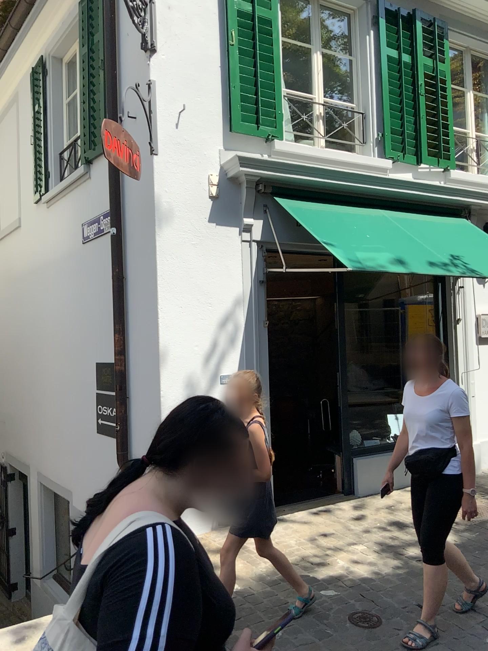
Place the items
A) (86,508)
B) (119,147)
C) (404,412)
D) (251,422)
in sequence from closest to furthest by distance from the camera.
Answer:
(86,508) < (251,422) < (404,412) < (119,147)

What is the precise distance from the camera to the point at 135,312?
15.0ft

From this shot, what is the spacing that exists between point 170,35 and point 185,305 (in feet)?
7.41

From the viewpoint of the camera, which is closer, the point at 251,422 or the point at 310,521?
the point at 251,422

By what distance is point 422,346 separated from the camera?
2982mm

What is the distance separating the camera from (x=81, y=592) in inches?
40.2

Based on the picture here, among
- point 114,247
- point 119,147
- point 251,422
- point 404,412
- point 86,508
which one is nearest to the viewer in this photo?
point 86,508

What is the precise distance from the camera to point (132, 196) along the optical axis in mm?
4578

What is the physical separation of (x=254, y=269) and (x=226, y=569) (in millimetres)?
2501

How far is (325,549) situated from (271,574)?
60cm

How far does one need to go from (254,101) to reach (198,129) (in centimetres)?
64

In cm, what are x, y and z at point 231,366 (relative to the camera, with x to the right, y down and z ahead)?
(-12, 36, 464)

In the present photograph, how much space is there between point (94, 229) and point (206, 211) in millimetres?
1117

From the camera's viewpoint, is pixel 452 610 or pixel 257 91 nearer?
pixel 452 610

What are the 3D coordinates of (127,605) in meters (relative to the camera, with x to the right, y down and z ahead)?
(-0.21, 0.50, 0.96)

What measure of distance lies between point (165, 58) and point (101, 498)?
4.23m

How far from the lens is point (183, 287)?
4.47m

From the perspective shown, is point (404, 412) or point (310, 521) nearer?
point (404, 412)

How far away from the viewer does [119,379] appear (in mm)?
4770

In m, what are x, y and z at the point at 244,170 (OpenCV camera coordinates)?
(-0.01, -1.34, 4.75)

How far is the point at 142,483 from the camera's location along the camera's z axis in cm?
120

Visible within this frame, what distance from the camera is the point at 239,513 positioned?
295cm

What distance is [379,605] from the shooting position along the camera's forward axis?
320 centimetres
